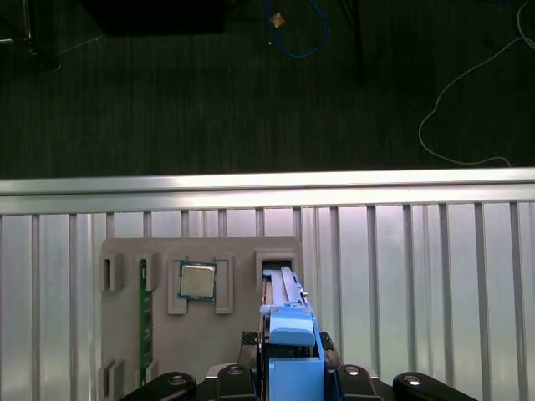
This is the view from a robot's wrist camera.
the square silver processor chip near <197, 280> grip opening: 33 millimetres.
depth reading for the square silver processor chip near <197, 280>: 332 millimetres.
